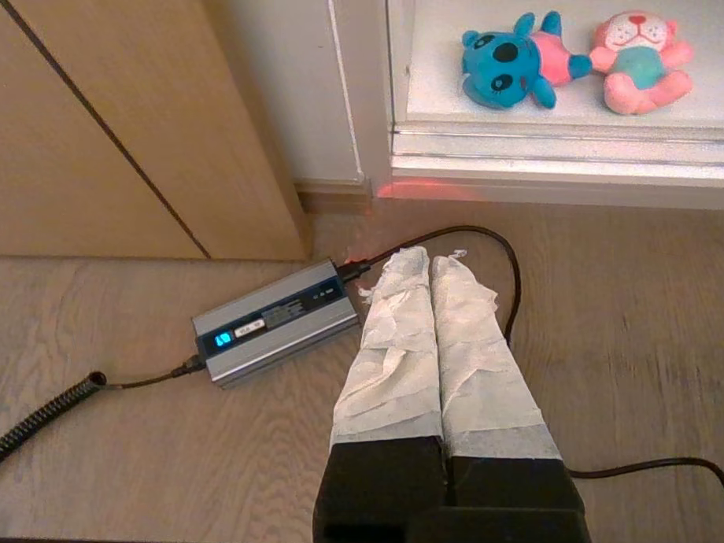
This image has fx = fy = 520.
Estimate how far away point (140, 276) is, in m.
0.856
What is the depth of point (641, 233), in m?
0.827
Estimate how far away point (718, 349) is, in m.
0.743
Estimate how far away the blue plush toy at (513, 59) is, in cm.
80.9
